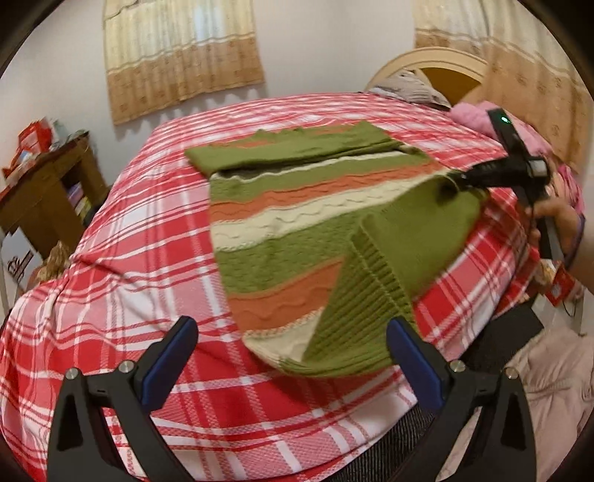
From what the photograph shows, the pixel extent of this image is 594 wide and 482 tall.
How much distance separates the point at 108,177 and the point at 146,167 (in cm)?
205.6

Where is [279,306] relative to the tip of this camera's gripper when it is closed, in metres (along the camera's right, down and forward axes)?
(-0.008, 0.008, 0.043)

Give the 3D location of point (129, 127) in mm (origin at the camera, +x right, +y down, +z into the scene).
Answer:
(-1532, -1193, 1518)

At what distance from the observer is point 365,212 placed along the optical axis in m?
0.240

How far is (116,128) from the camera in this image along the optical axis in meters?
1.451

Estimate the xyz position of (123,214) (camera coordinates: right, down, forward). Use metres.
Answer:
(-0.251, -0.056, 0.273)

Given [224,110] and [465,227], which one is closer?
[465,227]

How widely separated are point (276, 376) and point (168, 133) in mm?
964

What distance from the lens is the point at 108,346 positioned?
0.436 feet

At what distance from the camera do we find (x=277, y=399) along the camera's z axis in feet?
0.446

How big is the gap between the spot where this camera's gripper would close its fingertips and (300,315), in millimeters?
42

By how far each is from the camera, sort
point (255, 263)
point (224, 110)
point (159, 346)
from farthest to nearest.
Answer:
point (224, 110)
point (255, 263)
point (159, 346)

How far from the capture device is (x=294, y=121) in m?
0.602

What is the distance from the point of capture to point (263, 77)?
173.2 centimetres

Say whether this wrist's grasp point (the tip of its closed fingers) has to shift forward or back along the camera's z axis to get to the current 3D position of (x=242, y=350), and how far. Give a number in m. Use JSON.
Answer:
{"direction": "forward", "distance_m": 0.024}

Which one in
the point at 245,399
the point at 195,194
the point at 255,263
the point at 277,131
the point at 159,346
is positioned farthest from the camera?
the point at 277,131

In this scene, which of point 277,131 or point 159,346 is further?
point 277,131

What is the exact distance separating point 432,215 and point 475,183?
0.118 meters

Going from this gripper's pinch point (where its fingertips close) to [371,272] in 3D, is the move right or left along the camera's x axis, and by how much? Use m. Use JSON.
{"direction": "right", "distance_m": 0.050}

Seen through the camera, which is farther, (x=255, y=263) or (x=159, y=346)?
(x=255, y=263)

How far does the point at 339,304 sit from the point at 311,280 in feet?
0.183

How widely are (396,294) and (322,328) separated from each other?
5.1cm

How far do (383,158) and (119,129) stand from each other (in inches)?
92.44

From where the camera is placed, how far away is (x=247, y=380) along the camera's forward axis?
143 mm

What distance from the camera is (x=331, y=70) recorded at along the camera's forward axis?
6.301 feet

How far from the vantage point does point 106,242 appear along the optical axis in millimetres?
232

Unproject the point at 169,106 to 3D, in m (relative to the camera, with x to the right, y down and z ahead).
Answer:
(-1.136, -1.376, 1.589)
